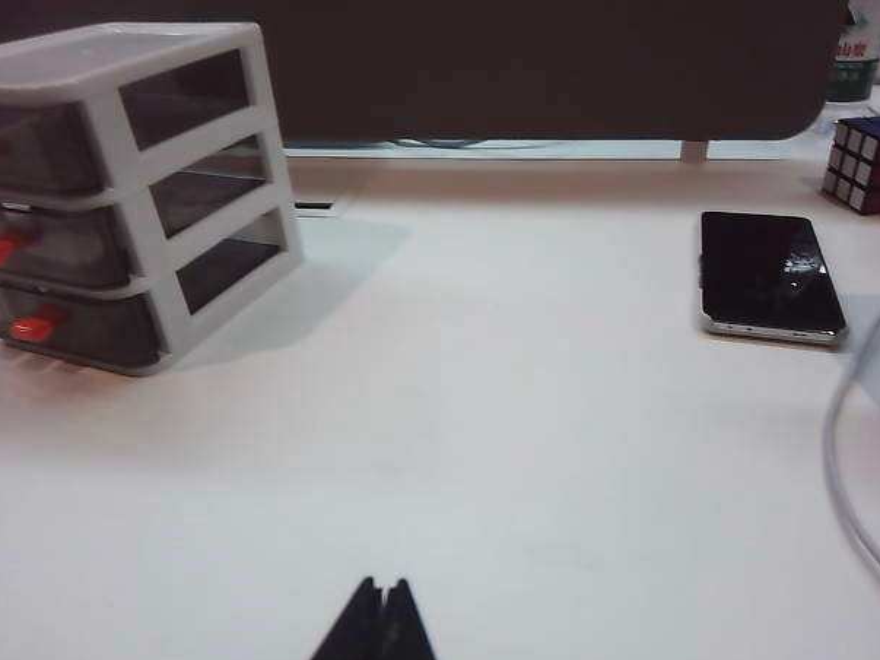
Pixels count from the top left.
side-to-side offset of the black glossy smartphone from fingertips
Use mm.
right: 203
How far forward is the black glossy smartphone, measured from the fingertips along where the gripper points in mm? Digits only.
328
